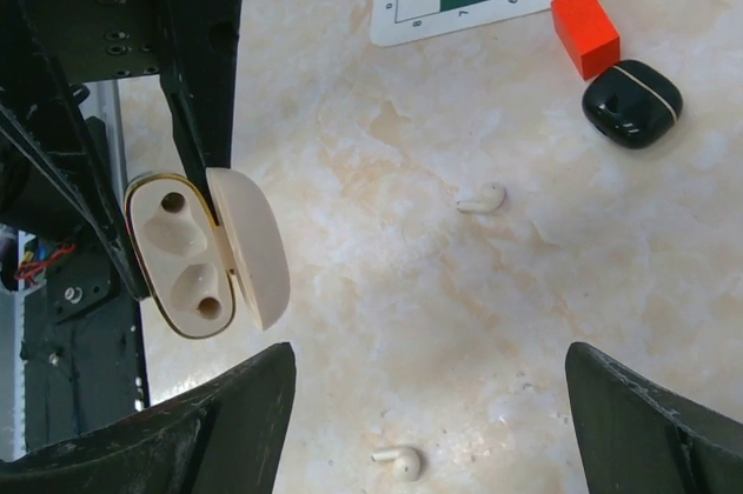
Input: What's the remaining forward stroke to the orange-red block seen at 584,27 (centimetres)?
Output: 23.8 cm
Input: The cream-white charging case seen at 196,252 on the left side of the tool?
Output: Yes
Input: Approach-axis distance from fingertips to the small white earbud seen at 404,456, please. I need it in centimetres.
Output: 3.1 cm
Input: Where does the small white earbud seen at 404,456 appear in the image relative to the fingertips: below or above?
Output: Below
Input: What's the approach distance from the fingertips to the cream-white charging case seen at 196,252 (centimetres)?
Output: 2.6 cm
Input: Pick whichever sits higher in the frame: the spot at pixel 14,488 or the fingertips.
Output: The fingertips
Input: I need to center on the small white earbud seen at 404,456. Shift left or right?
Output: Left
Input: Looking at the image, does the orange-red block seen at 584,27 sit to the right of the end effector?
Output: Yes
